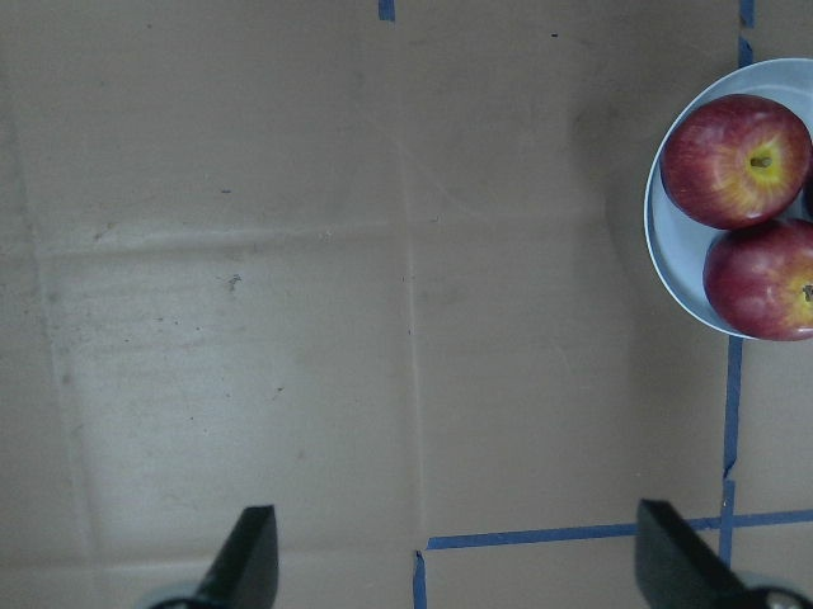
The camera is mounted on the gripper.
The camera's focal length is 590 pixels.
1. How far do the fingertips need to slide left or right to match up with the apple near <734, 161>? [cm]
17.0 centimetres right
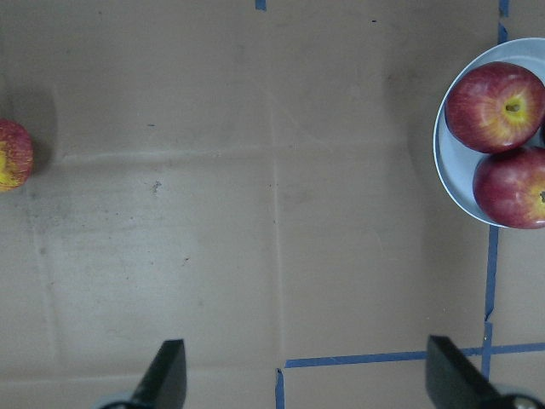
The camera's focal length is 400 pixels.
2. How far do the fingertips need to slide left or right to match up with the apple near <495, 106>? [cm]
17.1 centimetres right
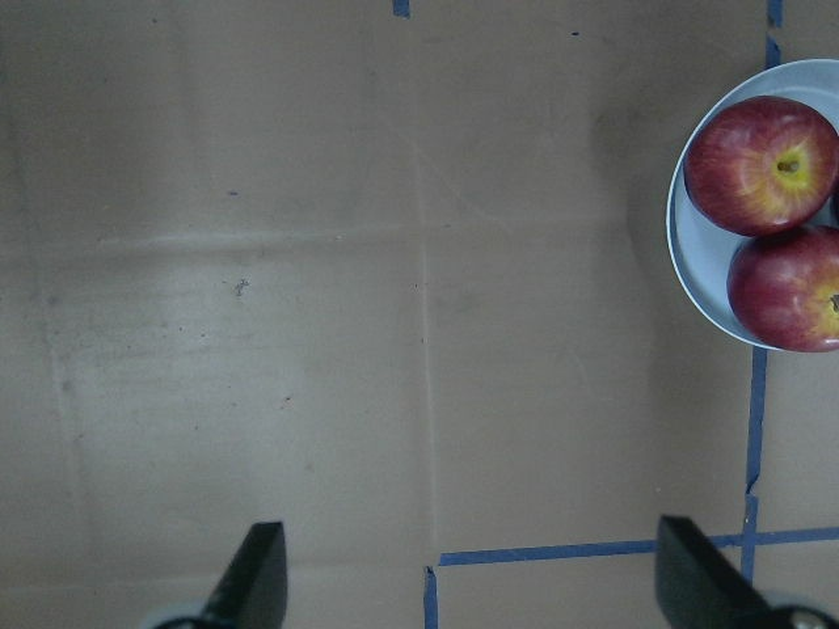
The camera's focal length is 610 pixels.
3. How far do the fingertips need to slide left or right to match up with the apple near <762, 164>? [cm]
17.1 centimetres right
